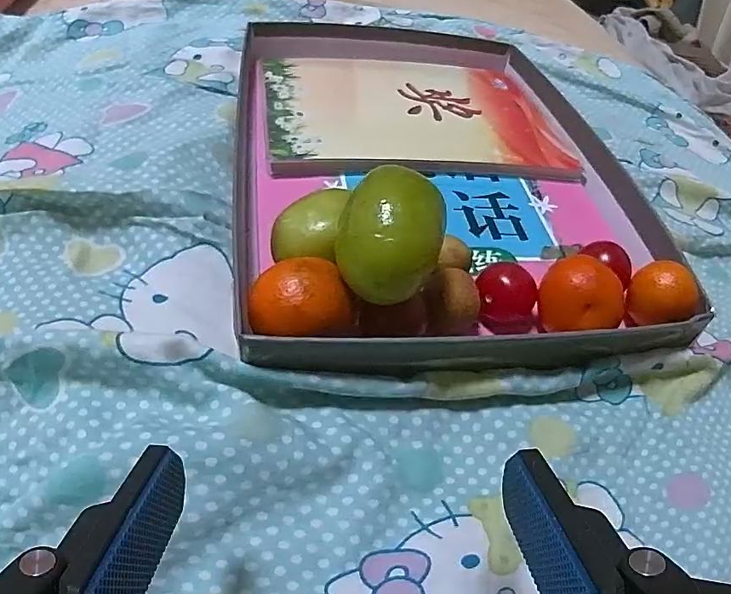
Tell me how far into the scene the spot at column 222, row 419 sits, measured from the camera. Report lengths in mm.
roughly 177 millimetres

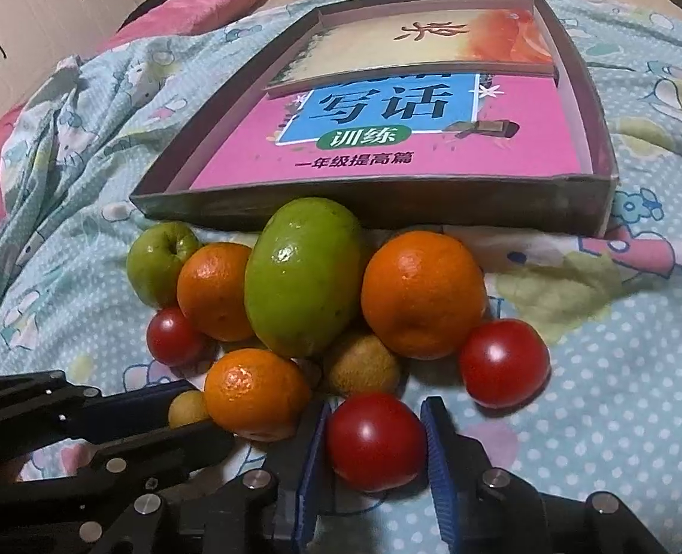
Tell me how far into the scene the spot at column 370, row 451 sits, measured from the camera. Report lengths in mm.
roughly 92 millimetres

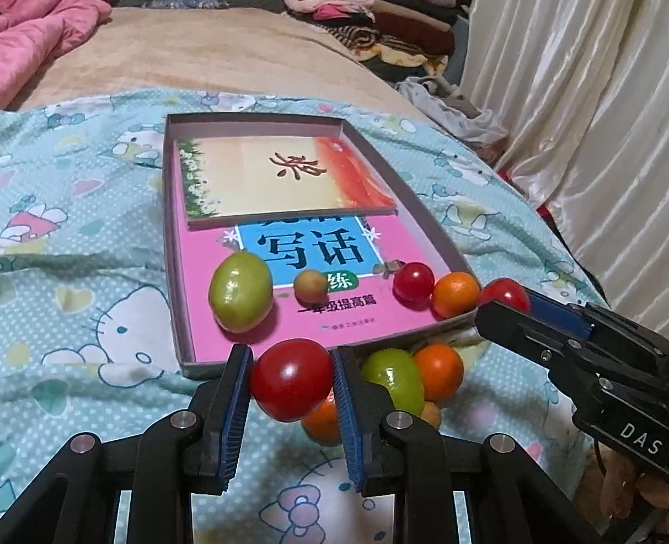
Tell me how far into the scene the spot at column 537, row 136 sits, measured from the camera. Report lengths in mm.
roughly 1247 millimetres

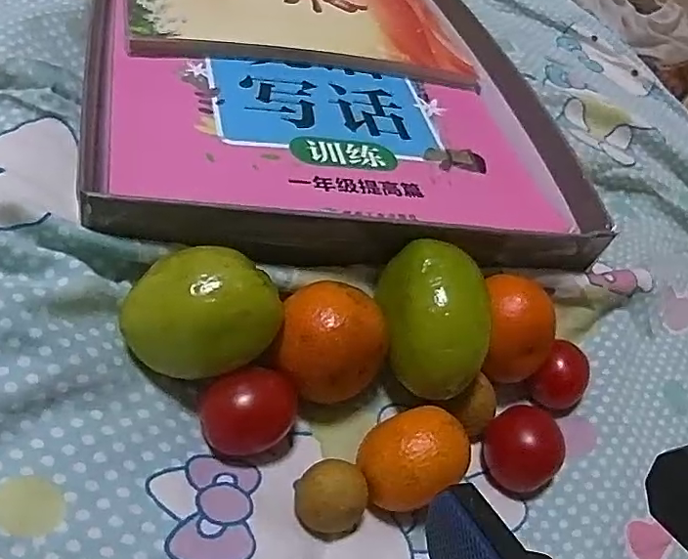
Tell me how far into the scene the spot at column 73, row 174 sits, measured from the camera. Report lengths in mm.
roughly 218 millimetres

